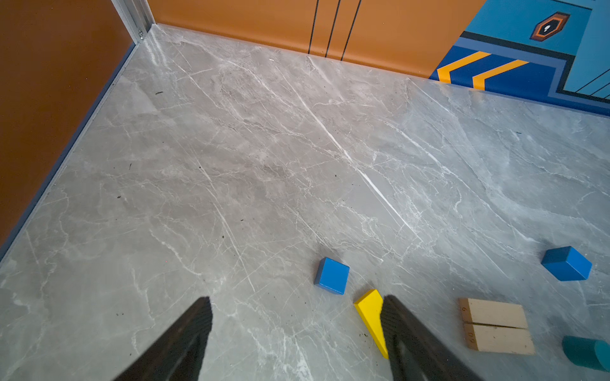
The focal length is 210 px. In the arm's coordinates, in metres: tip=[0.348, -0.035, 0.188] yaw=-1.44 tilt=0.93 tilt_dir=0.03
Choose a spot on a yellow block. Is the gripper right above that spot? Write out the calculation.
Yellow block: pixel (371, 316)
Spot straight below the gripper: (274, 304)
Offset right in the image: about 0.109 m
Offset up in the image: about -0.011 m
Image right, in the arm's axes = (cos(yaw), sin(yaw)) = (cos(-1.44), sin(-1.44)) = (0.130, -0.991)
Image up, in the arm's axes = (-sin(yaw), cos(yaw)) = (0.991, 0.130)
Move = offset right * image right + offset up * image up = 0.109 * (0.130, -0.991) + (-0.011) * (0.991, 0.130) = (0.003, -0.109) m
Target = tip + move = (0.348, -0.035) + (0.003, -0.109) = (0.351, -0.144) m
Length of the move = sqrt(0.003^2 + (-0.109)^2) = 0.109 m
Lined up (within 0.02 m)? 0.109 >= 0.02, so no
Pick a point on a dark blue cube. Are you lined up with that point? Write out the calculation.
Dark blue cube: pixel (332, 275)
Spot straight below the gripper: (274, 304)
Offset right in the image: about 0.061 m
Offset up in the image: about 0.028 m
Image right, in the arm's axes = (cos(yaw), sin(yaw)) = (cos(-1.44), sin(-1.44)) = (0.130, -0.991)
Image up, in the arm's axes = (-sin(yaw), cos(yaw)) = (0.991, 0.130)
Move = offset right * image right + offset up * image up = 0.061 * (0.130, -0.991) + 0.028 * (0.991, 0.130) = (0.036, -0.057) m
Target = tip + move = (0.348, -0.035) + (0.036, -0.057) = (0.384, -0.092) m
Length of the move = sqrt(0.036^2 + (-0.057)^2) = 0.067 m
Lined up (within 0.02 m)? 0.067 >= 0.02, so no
